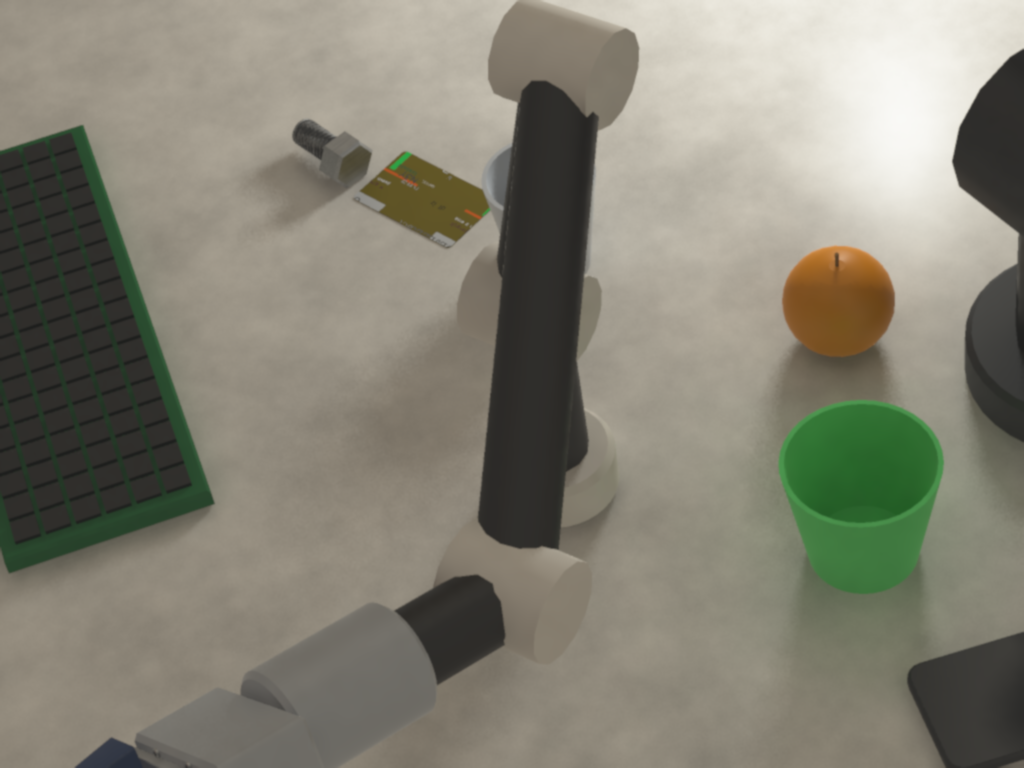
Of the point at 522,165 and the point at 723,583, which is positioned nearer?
the point at 522,165

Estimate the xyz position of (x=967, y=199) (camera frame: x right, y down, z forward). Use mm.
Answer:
(293, -119, 1723)

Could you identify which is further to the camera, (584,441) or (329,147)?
(329,147)

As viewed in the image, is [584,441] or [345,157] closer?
[584,441]

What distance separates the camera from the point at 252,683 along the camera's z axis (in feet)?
4.186

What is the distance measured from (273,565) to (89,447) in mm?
148

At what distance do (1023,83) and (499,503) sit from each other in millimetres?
387

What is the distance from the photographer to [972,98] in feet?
5.850

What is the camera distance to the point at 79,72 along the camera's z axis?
6.258 ft

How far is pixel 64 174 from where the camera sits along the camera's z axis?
181.4 cm

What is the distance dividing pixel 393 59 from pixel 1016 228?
546 millimetres

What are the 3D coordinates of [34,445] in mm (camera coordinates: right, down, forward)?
(-295, 38, 1655)

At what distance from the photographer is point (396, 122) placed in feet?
6.017

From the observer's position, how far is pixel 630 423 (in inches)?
64.26

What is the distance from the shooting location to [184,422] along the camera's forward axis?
165.8 cm

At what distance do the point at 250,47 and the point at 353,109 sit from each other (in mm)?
107

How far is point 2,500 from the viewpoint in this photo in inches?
64.27
